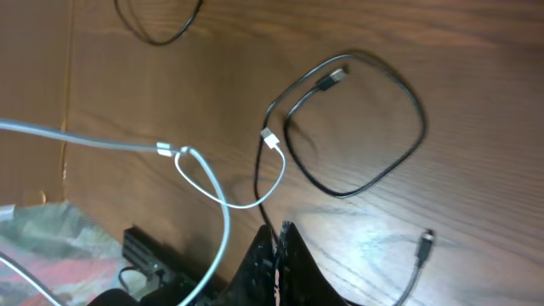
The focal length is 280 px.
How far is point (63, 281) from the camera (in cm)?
84.3
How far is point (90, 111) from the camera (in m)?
0.652
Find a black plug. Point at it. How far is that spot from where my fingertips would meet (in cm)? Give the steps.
Where the fingertips would meet: pixel (268, 252), depth ~ 9.5 cm
Black plug: pixel (335, 76), depth ~ 30.7 cm
Forward = object depth - fingertip depth = 30.7 - 9.5 = 21.2 cm
Right of the fingertips ~ 7.4 cm
Down from the fingertips ~ -11.8 cm
Straight-line distance = sqrt(forward**2 + right**2 + down**2) = sqrt(21.2**2 + 7.4**2 + (-11.8)**2) = 25.4 cm
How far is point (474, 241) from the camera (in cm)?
24.8
